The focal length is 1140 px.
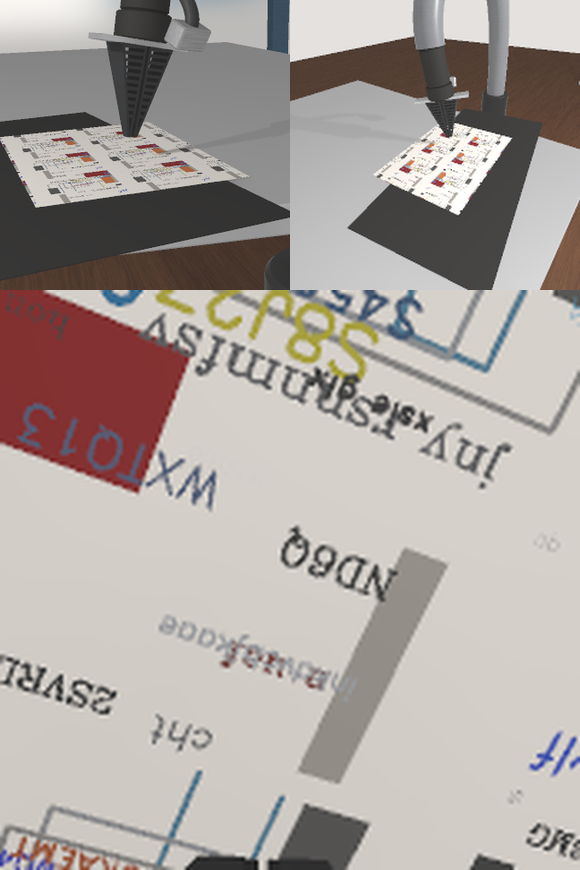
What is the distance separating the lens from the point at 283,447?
12.8 centimetres

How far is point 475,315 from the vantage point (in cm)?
12.6

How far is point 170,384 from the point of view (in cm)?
12.3

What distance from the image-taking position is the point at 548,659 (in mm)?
142
